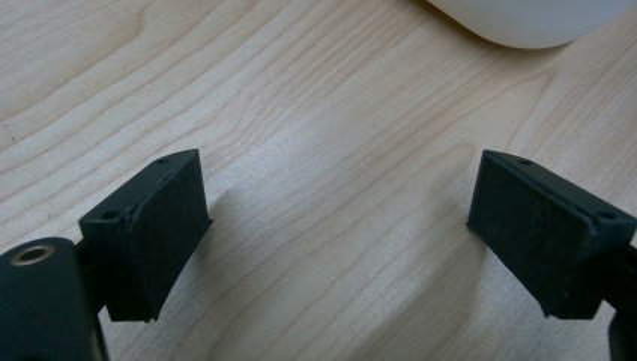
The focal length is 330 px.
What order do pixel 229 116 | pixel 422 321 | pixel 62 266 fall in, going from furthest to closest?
pixel 229 116, pixel 422 321, pixel 62 266

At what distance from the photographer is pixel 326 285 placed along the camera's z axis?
0.319ft

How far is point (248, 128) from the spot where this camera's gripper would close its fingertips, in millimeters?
34

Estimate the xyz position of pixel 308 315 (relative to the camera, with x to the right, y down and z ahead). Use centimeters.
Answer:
(-0.3, 3.9, 9.4)

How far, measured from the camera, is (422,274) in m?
0.10

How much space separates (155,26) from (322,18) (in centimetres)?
6.9

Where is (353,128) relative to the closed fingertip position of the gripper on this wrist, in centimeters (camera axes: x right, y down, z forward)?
(0.8, -1.4, 1.0)

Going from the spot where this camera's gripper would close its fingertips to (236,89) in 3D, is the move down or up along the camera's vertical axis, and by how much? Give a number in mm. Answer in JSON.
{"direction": "up", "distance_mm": 30}

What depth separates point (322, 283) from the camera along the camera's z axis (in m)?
0.10

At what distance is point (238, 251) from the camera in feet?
0.33

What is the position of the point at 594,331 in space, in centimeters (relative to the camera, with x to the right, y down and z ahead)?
(7.9, 4.3, 9.3)

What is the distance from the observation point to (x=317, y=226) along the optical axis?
10.4 centimetres

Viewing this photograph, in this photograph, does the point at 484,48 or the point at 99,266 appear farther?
the point at 484,48

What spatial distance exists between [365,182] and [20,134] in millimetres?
121

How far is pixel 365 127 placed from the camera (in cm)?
11.8

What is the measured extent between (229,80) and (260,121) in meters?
0.02

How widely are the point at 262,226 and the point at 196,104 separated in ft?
0.17

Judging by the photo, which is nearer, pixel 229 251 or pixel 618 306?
pixel 618 306

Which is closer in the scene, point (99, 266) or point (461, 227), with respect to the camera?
point (99, 266)

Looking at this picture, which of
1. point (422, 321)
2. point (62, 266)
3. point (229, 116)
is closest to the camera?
point (62, 266)

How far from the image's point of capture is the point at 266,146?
114mm

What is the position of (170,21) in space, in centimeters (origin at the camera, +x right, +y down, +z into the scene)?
(-6.2, -6.6, 13.5)

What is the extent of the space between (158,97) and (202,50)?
2.6 cm

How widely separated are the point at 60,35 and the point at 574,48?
0.694 ft

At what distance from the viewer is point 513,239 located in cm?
8.1

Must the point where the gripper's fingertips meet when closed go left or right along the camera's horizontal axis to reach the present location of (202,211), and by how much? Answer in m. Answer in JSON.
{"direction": "left", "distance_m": 0.038}

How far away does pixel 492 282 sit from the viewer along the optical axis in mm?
99
